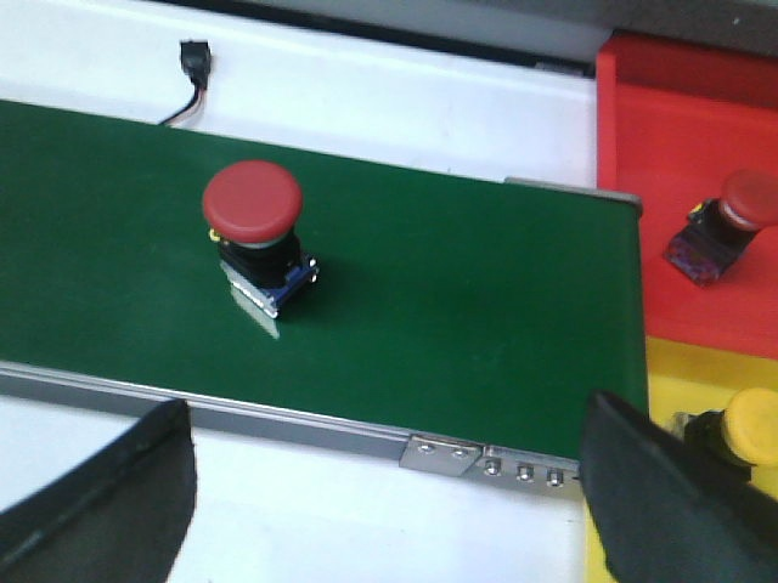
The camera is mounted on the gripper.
Q: Checking alignment with the red tray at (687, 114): does the arm go left or right?
A: right
Q: What up/down adjustment of the end effector, in its own frame, centers it on the red button at (252, 201)? [mm]
A: up 19 millimeters
Q: How far does the arm still need to advance before the fingertips are even with the red tray? [mm]
A: 382 millimeters
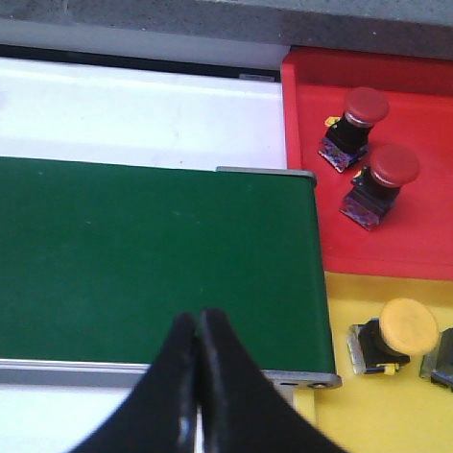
Q: Checking alignment with the red tray at (443, 232): does the arm go left or right?
A: right
Q: What up/down adjustment of the end effector, in its own frame, centers it on the yellow tray at (398, 417)? [mm]
A: down 182 millimeters
Q: How far does the arm still need to advance before the fingertips are even with the red tray at (443, 232)? [mm]
A: 295 millimeters
